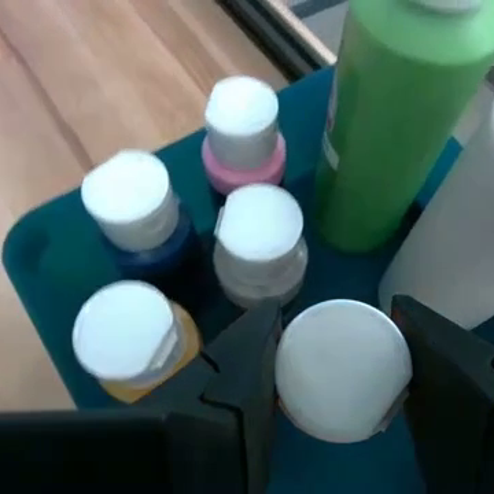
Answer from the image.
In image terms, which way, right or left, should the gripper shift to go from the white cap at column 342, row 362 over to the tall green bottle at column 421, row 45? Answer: right
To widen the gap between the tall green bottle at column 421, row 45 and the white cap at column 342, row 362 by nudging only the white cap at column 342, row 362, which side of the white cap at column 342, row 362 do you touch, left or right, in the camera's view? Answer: right
